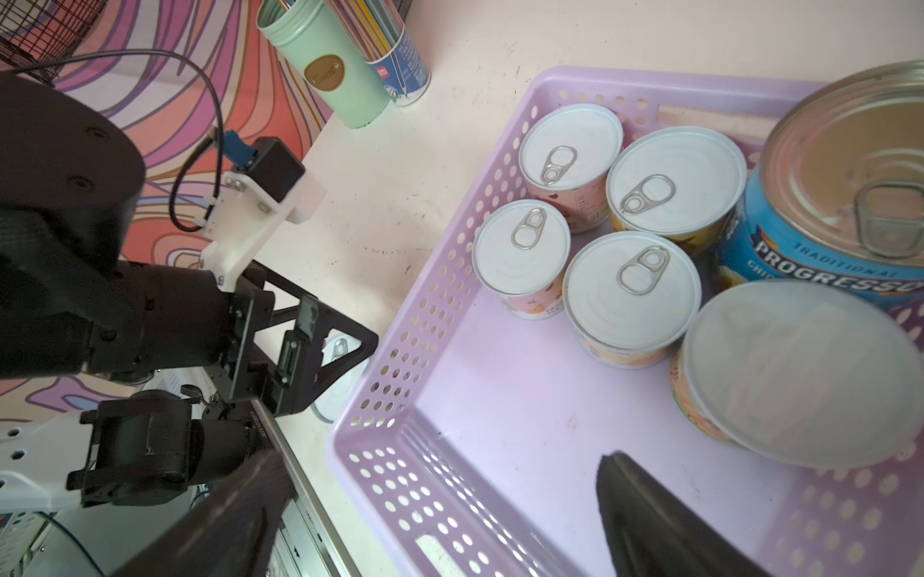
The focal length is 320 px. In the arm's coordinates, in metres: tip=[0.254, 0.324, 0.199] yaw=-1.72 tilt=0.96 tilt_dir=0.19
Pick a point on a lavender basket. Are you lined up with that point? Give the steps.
Lavender basket: at (499, 400)
Where the gripper would land if lowered vertically: (553, 454)
Offset right in the image ≈ -0.041 m
Offset up in the image ≈ 0.039 m
Image right, in the arm's axes = (cos(yaw), sin(yaw)) = (cos(-1.72), sin(-1.72)) = (-0.149, -0.989)
Image up, in the arm's axes = (-sin(yaw), cos(yaw)) = (0.989, -0.149)
Move = offset right × image right + offset up × image up = -0.041 × (-0.149, -0.989) + 0.039 × (0.989, -0.149) = (0.045, 0.035) m
Goal = tip + move = (0.254, 0.324) + (0.045, 0.035) = (0.299, 0.359) m
Length of the move = √(0.045² + 0.035²) = 0.057 m
Lined up (within 0.02 m)? 0.057 ≥ 0.02, so no
